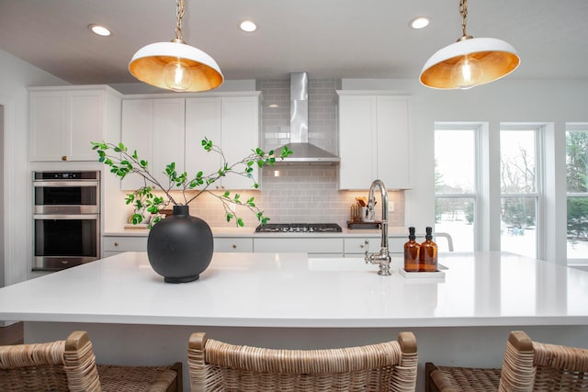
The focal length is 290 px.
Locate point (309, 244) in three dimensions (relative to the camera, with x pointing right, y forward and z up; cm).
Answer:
(15, 294, -49)

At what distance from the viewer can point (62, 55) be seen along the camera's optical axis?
293cm

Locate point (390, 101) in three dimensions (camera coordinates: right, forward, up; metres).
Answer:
(1.08, 3.24, 1.06)

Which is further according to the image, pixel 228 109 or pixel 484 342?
pixel 228 109

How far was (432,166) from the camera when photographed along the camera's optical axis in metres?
3.52

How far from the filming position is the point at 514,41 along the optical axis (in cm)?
268

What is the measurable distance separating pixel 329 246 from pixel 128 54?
2798 millimetres

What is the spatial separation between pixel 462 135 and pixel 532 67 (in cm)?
95

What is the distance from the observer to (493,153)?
351cm

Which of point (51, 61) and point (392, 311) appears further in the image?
point (51, 61)

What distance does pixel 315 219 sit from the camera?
356 cm

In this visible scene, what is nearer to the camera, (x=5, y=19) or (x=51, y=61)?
(x=5, y=19)

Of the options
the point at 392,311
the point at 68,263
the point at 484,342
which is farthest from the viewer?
the point at 68,263

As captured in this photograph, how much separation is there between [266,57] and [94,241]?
262 cm

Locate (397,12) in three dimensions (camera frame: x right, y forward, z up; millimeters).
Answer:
(808, 2266, 1437)

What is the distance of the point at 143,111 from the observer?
3303mm

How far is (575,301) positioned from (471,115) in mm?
3056

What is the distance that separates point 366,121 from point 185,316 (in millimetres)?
2883

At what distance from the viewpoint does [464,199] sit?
367 cm

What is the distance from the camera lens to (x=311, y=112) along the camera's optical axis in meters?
3.57

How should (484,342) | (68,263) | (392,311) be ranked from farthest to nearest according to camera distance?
(68,263)
(484,342)
(392,311)

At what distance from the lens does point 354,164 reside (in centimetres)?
326

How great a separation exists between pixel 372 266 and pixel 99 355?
1.35 meters
